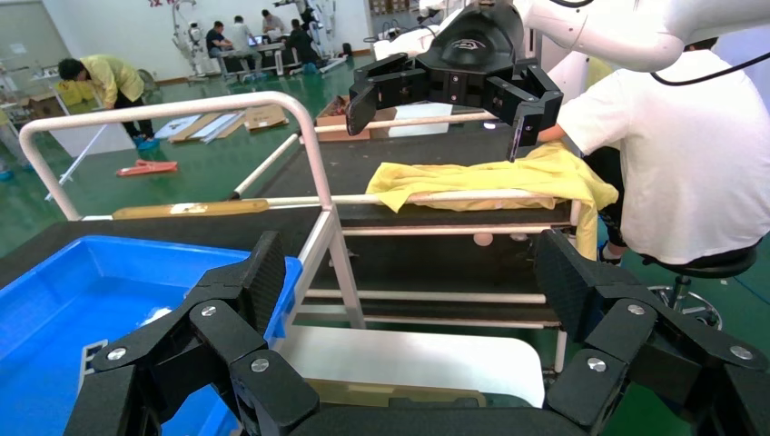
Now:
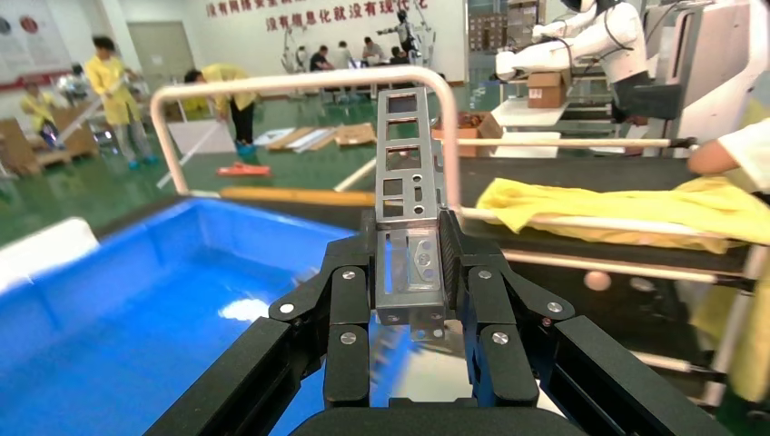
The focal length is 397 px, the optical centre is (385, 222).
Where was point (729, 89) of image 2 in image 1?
[572, 60]
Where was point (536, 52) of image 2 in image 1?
[407, 39]
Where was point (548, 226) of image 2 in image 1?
[425, 202]
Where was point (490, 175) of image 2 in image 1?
[381, 157]
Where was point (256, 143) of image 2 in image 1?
[158, 135]
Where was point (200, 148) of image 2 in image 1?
[92, 150]
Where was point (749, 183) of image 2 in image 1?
[575, 146]
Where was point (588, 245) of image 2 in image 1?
[458, 214]
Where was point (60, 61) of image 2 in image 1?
out of view
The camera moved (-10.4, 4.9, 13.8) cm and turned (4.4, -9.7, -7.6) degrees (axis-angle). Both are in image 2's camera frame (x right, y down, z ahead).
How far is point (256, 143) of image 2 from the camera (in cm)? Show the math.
Match in image 1: (158, 135)
Lens distortion: small
Without the rotation = (158, 135) rotated by (-4.4, 9.7, 7.6) degrees = (253, 149)
Parallax in y = 149 − 143 = 6 px, too small to triangulate
Estimated depth ≈ 523.6 cm
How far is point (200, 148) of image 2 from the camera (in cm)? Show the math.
Match in image 1: (92, 150)
Lens distortion: small
Without the rotation = (92, 150) rotated by (-4.4, 9.7, 7.6) degrees = (196, 157)
Parallax in y = 157 − 148 = 9 px, too small to triangulate
Estimated depth ≈ 505.9 cm
